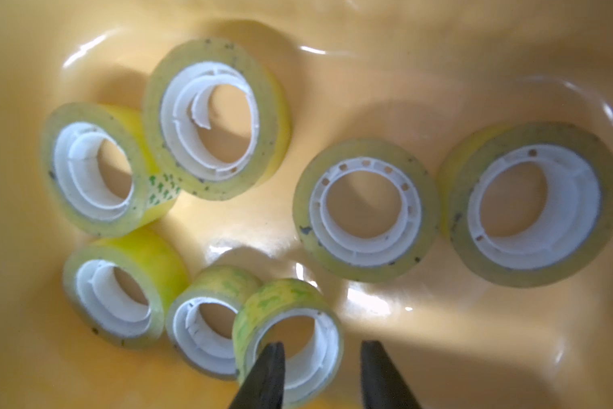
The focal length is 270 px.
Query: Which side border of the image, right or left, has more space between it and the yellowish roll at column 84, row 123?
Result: Right
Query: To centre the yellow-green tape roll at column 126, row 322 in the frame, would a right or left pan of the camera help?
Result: Left
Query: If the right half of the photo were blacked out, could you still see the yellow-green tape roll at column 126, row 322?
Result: Yes
